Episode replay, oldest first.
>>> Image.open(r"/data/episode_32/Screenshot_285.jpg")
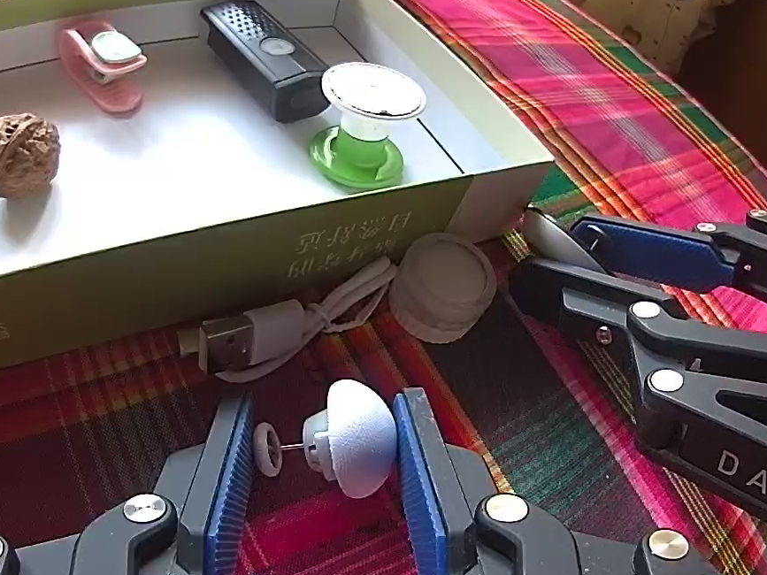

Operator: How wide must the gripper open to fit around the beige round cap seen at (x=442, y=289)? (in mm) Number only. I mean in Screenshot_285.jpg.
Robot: 27
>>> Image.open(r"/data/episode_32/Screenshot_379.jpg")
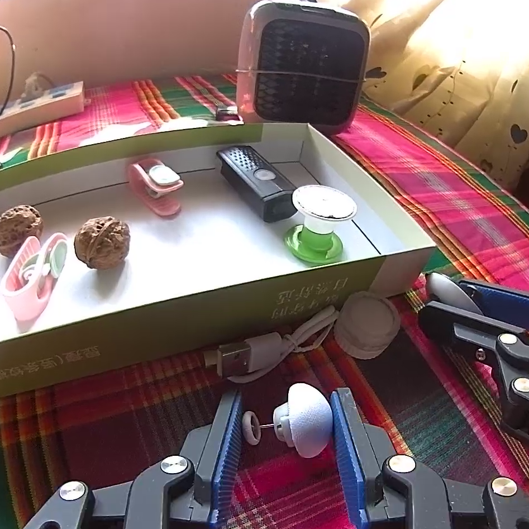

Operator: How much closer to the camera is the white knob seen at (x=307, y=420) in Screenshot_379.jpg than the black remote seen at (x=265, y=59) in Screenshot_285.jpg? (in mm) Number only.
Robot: 81
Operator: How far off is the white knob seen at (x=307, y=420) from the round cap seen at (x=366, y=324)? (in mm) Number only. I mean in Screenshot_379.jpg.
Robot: 59
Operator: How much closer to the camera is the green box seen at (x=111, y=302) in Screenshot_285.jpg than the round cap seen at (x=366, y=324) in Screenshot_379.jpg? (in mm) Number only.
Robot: 30
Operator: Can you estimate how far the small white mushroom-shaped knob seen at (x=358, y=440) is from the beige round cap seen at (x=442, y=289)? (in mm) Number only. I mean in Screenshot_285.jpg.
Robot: 55
